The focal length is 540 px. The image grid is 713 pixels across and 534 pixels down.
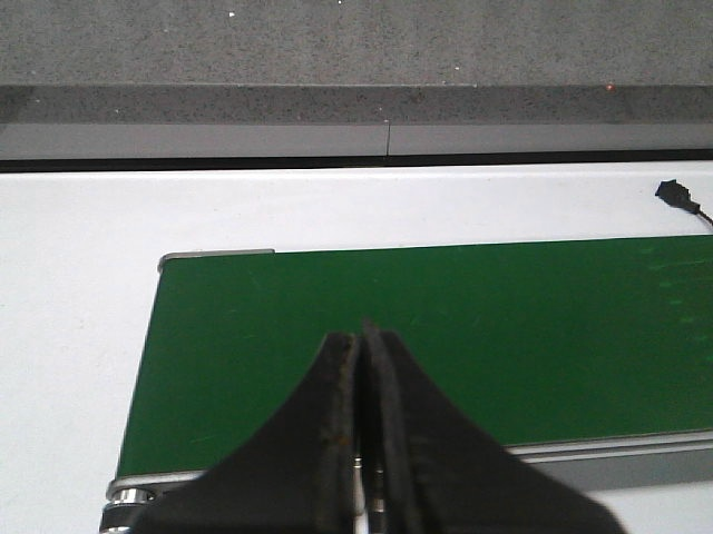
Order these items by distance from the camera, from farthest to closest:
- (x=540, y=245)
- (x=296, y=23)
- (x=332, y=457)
(x=296, y=23)
(x=540, y=245)
(x=332, y=457)

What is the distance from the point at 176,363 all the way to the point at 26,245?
0.810 ft

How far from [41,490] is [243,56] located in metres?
0.40

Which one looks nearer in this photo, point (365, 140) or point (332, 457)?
point (332, 457)

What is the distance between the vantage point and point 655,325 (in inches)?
13.85

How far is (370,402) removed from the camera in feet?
0.35

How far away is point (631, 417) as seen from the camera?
306 mm

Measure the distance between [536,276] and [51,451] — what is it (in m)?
0.34

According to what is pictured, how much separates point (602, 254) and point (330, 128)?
0.907 feet

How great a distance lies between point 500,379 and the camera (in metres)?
0.32

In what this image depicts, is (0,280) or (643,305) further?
(0,280)

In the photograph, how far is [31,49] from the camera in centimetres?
52.6

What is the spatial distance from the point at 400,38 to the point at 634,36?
0.843ft

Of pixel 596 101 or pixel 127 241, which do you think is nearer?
pixel 127 241

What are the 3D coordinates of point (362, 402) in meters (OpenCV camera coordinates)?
(0.001, 0.033, 0.111)

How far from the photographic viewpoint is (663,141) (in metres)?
0.58

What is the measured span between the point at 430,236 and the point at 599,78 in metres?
0.22

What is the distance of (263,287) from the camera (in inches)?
14.34

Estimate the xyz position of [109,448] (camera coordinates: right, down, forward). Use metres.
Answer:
(-0.157, 0.131, 0.350)

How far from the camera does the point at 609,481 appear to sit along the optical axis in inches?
13.23

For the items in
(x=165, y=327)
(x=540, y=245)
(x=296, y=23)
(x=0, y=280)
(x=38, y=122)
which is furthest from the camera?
(x=296, y=23)

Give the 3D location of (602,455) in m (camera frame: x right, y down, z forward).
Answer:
(0.135, 0.118, 0.303)

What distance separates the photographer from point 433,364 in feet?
1.07
